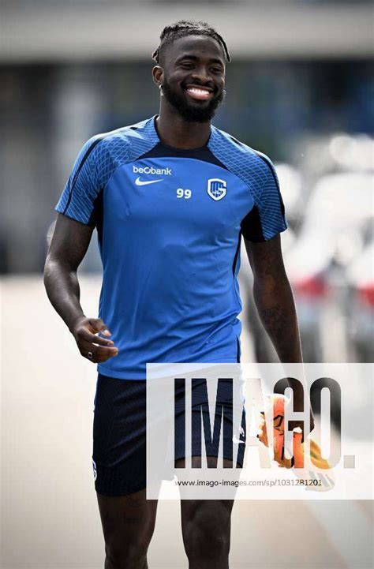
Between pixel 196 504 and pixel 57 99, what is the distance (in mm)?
72315

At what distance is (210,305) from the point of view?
28.4ft

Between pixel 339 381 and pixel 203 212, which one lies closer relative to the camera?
pixel 203 212

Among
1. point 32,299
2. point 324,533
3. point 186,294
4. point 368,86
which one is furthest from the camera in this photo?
point 368,86

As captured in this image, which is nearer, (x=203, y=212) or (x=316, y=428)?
(x=203, y=212)

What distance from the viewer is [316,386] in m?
20.5

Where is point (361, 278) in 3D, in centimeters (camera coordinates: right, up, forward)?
(136, 5, 1834)

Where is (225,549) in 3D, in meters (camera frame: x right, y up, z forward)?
(0.13, -0.90, 8.02)

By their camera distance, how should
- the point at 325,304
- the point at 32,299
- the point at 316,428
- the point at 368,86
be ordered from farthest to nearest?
the point at 368,86 → the point at 32,299 → the point at 325,304 → the point at 316,428

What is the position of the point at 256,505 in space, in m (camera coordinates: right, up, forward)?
(0.41, -1.31, 13.98)

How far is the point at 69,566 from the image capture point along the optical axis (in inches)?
453

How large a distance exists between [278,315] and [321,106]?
69.3 metres

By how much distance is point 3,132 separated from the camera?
78187 millimetres

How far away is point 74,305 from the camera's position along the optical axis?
8367 millimetres

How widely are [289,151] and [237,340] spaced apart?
224ft

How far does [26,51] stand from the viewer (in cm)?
7962

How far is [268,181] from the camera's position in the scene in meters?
9.00

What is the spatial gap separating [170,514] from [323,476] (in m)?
4.40

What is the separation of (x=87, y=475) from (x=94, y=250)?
5337cm

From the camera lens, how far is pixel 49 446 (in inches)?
679

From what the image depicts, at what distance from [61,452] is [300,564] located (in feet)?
18.3

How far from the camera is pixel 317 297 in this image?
20.5 m

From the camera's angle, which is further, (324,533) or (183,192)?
(324,533)
